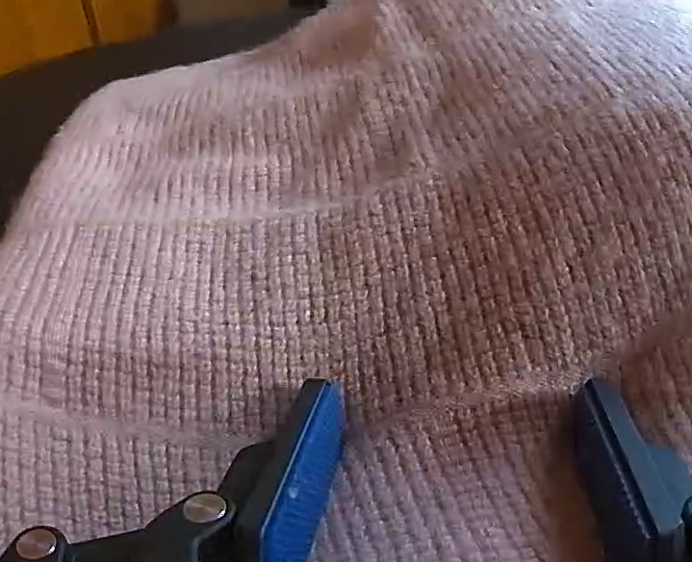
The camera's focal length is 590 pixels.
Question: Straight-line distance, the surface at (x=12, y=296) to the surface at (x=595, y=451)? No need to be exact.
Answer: 12 cm

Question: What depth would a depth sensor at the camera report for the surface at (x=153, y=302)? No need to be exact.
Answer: 12 cm

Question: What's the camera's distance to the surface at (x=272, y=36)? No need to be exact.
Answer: 40 cm

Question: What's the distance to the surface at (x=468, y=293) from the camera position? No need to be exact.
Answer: 12 cm

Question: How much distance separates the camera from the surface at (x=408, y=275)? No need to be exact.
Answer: 12 cm

